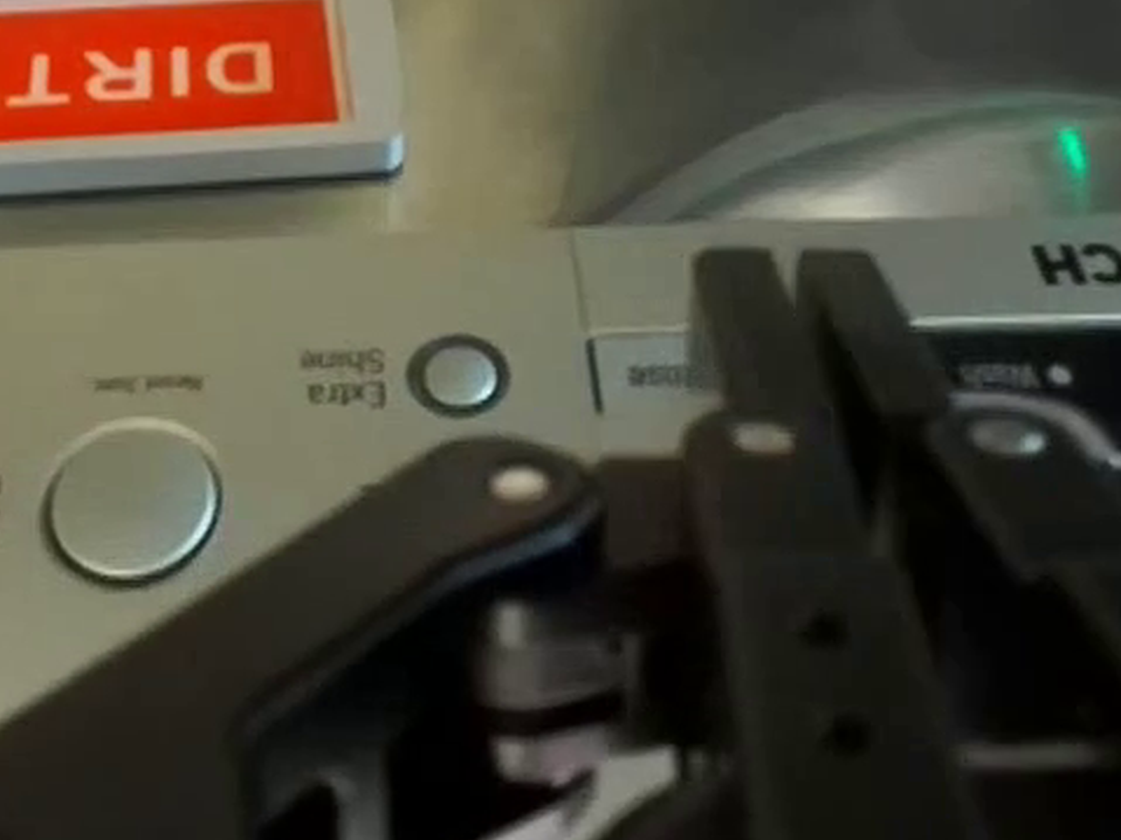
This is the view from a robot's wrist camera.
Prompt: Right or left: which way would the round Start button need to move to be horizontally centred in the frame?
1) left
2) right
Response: 2

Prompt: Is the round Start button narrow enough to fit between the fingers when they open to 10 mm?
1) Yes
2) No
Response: 2

